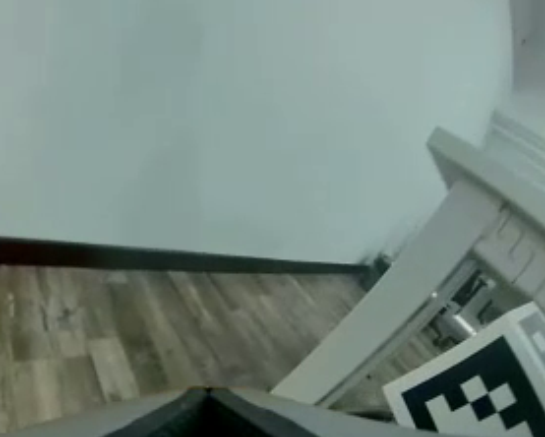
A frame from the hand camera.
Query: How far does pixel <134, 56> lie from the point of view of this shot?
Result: 64.4 centimeters
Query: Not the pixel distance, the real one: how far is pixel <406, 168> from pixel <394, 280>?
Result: 191.4 centimeters
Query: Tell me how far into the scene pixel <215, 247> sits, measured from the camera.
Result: 125.3 centimeters
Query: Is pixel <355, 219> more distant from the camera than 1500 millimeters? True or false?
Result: true
